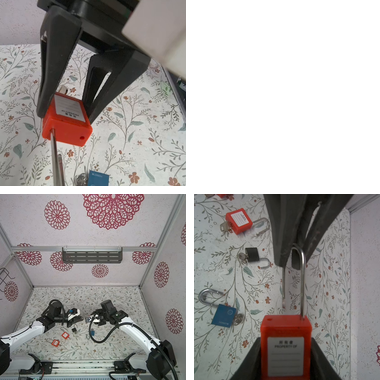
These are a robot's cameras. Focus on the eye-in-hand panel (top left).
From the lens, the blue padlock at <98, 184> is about 25 cm away.
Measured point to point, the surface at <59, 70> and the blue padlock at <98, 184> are 22 cm apart.
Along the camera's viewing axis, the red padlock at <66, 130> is 12 cm out.
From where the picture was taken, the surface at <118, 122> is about 36 cm away.
